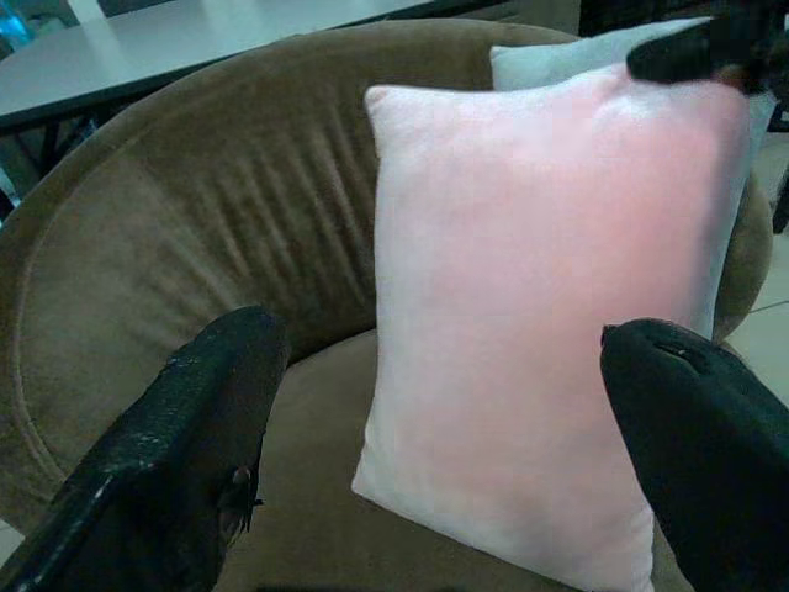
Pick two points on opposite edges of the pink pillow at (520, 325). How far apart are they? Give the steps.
Real size ≈ 37.1 cm
Endpoints: (479, 549), (566, 81)
Apparent size = √((566 − 479)² + (549 − 81)²) = 476 px
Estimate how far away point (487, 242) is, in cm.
33.1
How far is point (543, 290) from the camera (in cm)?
30.7
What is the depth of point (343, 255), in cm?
68.3
